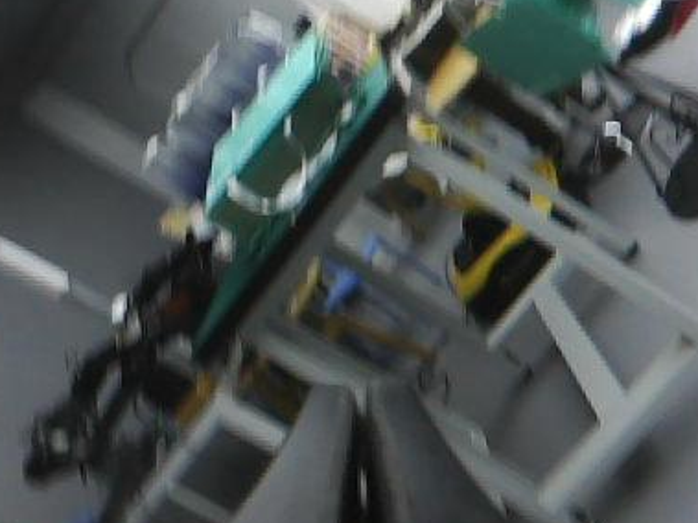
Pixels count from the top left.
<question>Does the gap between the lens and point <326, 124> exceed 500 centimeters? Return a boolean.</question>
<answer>False</answer>
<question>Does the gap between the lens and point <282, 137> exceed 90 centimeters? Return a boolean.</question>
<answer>True</answer>
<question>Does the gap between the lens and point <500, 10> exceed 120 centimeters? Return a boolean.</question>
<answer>True</answer>
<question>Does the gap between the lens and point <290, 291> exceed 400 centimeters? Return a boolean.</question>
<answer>False</answer>
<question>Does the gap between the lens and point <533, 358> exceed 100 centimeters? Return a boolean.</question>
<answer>True</answer>
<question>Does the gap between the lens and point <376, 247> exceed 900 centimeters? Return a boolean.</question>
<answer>False</answer>
